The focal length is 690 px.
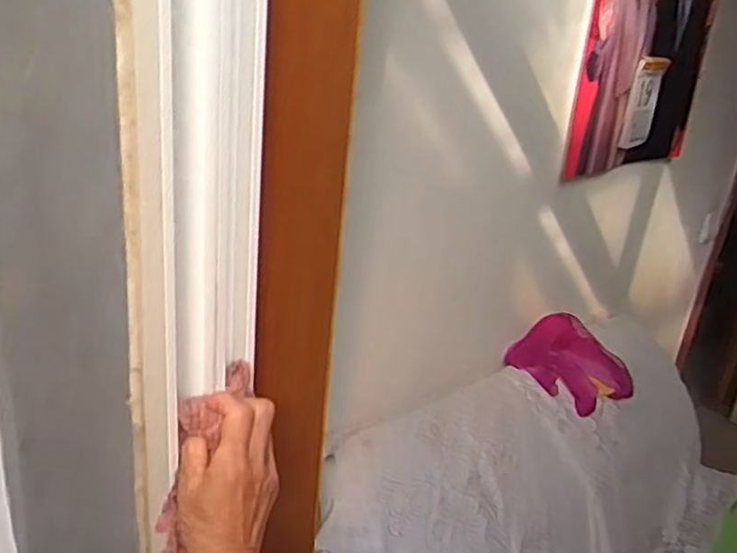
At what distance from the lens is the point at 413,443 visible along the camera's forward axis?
1.068m

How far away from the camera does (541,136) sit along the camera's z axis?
1179 mm

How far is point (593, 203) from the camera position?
4.866ft

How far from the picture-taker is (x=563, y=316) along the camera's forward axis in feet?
4.650

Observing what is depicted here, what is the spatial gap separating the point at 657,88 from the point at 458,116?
56.9cm

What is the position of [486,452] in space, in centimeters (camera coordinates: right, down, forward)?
(19.4, 28.8, 113.3)

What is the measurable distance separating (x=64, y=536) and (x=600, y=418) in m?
1.047

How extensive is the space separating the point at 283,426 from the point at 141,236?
0.273 metres

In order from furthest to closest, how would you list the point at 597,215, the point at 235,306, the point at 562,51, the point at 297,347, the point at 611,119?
the point at 597,215, the point at 611,119, the point at 562,51, the point at 297,347, the point at 235,306

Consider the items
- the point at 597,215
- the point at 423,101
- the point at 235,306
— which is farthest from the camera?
the point at 597,215

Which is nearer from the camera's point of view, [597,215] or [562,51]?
[562,51]

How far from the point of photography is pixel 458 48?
0.940 meters

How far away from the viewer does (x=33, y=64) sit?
41.7cm

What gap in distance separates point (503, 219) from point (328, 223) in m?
0.687

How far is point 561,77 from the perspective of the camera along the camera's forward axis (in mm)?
1152

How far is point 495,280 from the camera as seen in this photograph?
4.185 ft

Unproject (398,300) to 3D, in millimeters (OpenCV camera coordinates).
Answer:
(47, 37, 1075)

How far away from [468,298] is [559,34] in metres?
0.463

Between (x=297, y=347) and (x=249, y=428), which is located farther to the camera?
(x=297, y=347)

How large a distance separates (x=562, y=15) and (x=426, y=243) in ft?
1.357

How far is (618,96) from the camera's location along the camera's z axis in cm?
124.3

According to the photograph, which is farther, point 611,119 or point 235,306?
point 611,119

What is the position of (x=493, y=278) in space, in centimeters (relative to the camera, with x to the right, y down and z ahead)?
(23.0, 0.4, 126.7)
